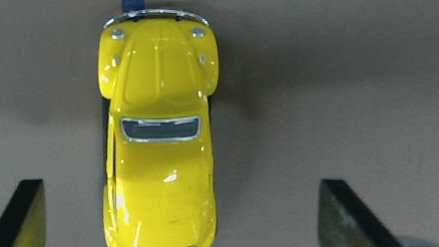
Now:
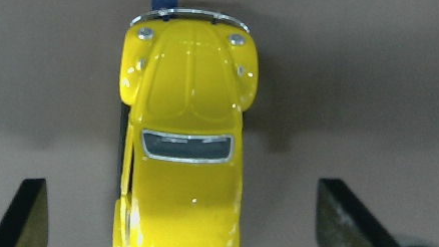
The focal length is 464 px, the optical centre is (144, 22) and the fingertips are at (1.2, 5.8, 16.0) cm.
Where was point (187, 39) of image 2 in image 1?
[155, 36]
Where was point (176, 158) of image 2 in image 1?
[152, 139]
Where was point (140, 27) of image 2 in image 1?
[113, 29]
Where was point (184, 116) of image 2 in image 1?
[156, 104]
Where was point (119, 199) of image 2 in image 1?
[106, 181]
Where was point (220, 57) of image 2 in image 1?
[184, 50]
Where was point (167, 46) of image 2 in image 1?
[137, 44]
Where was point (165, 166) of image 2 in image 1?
[143, 147]
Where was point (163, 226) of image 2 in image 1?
[146, 200]
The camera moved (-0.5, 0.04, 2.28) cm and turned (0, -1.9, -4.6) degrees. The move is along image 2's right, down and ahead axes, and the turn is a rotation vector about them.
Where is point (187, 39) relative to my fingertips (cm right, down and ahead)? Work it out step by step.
Same point in image 1: (155, 36)
Lens distortion: small
Without the rotation = (155, 36) rotated by (0, 1.9, 4.6) degrees = (169, 37)
Parallax in x = 169 - 187 = -18 px
Pixels from centre = 169 - 144 = 25 px
Depth = (focal length * move right - pixels from centre * move ahead) / parallax = (464 * (-0.5) - 25 * 2.28) / (-18) = (-232 - 57) / (-18) = -289 / (-18) = 16.1 cm
Right of the camera = (x - centre x) * depth / focal length = (187 - 144) * 16.1 / 464 = 1.5 cm
Down from the camera = (y - centre y) * depth / focal length = (39 - 22) * 16.1 / 464 = 0.6 cm
From the fingertips = (right, down, depth) - fingertips = (1.5, 0.6, 16.1) - (1.2, 5.8, 16.0) = (0.3, -5.2, 0.1) cm
Between the fingers? no
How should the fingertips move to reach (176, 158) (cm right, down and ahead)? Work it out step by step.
Same point in image 1: (152, 139)
Lens distortion: small
Without the rotation = (152, 139) rotated by (0, 1.9, 4.6) degrees = (158, 140)
Parallax in x = 158 - 176 = -18 px
Pixels from centre = 158 - 144 = 14 px
Depth = (focal length * move right - pixels from centre * move ahead) / parallax = (464 * (-0.5) - 14 * 2.28) / (-18) = (-232 - 31.92) / (-18) = -263.92 / (-18) = 14.7 cm
Right of the camera = (x - centre x) * depth / focal length = (176 - 144) * 14.7 / 464 = 1.0 cm
Down from the camera = (y - centre y) * depth / focal length = (158 - 22) * 14.7 / 464 = 4.3 cm
From the fingertips = (right, down, depth) - fingertips = (1.0, 4.3, 14.7) - (1.2, 5.8, 16.0) = (-0.2, -1.5, -1.3) cm
Between the fingers? maybe
